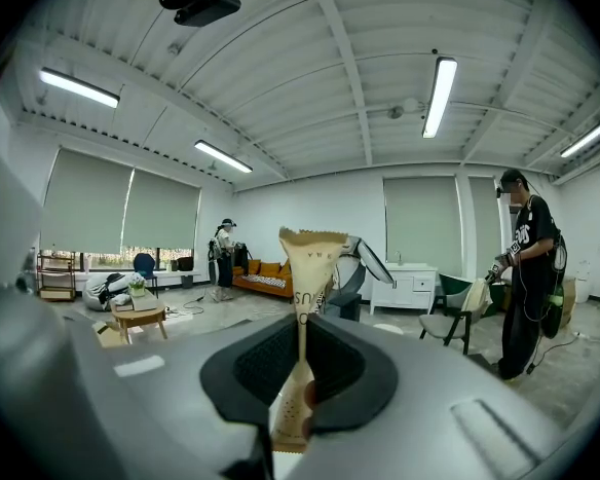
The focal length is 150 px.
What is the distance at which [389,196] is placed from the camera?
2.657m

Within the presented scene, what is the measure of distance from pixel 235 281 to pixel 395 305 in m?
3.150

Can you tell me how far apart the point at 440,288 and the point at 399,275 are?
3.145 ft

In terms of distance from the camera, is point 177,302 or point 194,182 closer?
point 177,302

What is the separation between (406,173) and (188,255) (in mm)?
5223

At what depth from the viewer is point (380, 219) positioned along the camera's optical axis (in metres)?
2.687

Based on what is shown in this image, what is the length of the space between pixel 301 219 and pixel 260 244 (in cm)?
127.1

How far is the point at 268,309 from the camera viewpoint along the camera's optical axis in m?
2.426

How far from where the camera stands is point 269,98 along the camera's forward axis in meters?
1.472

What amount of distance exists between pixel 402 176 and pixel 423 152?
608 mm

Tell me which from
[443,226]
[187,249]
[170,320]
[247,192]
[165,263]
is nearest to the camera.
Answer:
[170,320]

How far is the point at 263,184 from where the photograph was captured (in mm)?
3780

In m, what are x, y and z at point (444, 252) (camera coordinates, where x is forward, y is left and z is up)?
(2.214, -2.626, -0.235)

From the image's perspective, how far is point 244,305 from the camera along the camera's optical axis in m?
2.517

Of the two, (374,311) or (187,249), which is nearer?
(374,311)

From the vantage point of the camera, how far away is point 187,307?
2.130 metres

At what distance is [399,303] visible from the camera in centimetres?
203.7

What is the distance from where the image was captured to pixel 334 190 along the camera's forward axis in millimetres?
3101

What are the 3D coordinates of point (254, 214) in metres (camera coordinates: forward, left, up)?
(4.019, 1.218, 0.682)

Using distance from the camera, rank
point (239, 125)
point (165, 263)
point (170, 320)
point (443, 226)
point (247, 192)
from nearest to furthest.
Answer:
point (170, 320) < point (239, 125) < point (443, 226) < point (165, 263) < point (247, 192)

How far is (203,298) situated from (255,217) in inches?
90.45

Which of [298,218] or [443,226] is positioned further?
[298,218]

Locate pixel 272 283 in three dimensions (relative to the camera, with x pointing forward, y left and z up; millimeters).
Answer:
(2885, 519, -823)
